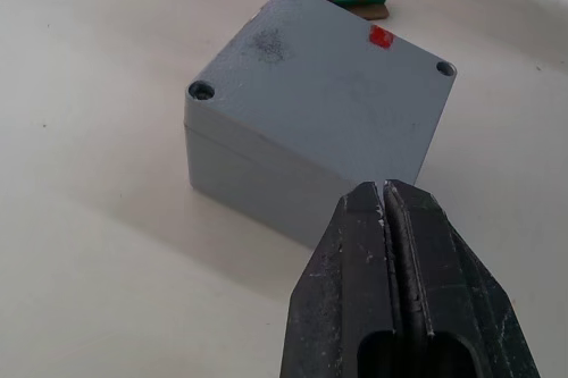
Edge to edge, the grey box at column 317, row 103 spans 76 mm.
